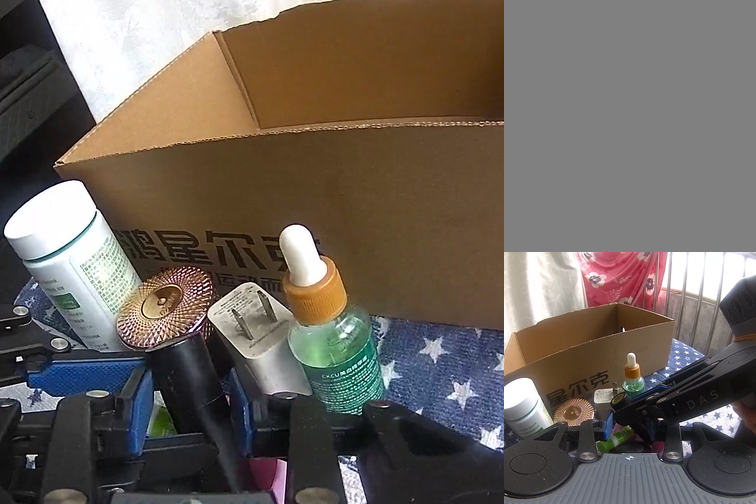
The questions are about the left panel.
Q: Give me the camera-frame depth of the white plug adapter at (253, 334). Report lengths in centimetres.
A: Around 17.4 cm.
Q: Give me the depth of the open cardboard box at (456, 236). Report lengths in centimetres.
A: Around 14.1 cm.
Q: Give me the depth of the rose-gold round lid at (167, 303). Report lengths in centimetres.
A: Around 21.8 cm.
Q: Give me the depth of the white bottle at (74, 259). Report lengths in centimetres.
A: Around 21.4 cm.
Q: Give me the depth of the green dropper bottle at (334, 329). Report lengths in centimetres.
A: Around 14.4 cm.
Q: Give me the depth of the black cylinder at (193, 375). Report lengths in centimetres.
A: Around 13.1 cm.
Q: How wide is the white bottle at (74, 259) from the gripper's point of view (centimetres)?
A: Around 4.8 cm, I'd say.
